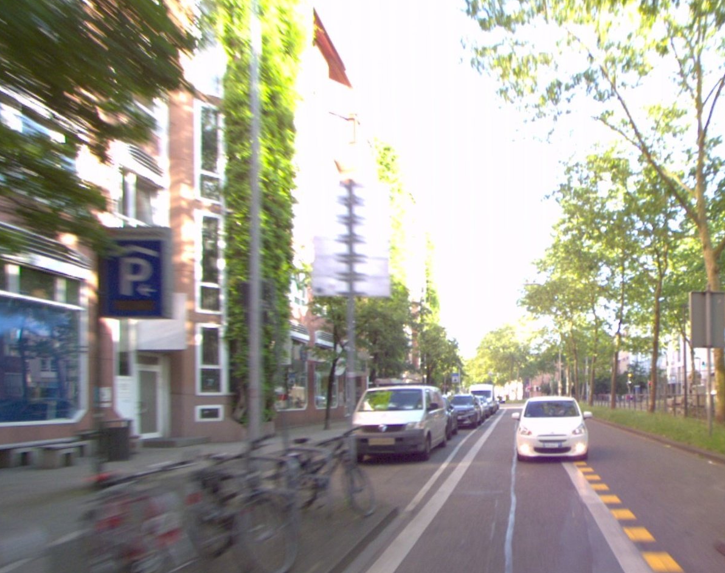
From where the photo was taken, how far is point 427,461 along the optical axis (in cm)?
1296

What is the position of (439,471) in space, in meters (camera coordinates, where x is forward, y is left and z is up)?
(11.98, -1.72, -4.04)

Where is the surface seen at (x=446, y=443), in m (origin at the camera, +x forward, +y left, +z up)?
(16.43, -2.58, -4.66)

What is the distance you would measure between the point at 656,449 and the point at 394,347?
19.8 meters

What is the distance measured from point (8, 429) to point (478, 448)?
10933 millimetres

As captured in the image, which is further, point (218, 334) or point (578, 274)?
point (578, 274)

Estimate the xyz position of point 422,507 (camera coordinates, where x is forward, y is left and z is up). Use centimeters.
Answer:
(809, -90, -329)

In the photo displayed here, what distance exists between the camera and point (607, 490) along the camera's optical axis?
8637 mm

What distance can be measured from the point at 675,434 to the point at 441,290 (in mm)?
46281

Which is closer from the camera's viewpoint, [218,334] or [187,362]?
[187,362]

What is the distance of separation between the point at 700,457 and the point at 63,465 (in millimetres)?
14278

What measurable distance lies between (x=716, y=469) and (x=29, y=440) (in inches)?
599

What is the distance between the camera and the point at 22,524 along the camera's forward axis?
8.63 meters

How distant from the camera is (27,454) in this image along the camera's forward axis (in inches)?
559

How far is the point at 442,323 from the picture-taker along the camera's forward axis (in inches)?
2429

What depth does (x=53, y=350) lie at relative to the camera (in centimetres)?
1631

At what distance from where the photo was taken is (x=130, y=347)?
1844cm

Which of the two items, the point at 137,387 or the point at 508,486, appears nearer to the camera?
the point at 508,486

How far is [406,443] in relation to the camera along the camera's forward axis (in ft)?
41.3

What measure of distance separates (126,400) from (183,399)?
167 centimetres

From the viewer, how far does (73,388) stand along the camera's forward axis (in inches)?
656

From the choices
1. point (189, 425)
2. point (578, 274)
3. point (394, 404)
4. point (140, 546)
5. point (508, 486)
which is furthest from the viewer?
point (578, 274)

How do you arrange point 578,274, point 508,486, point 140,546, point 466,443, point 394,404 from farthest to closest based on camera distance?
point 578,274 → point 466,443 → point 394,404 → point 508,486 → point 140,546
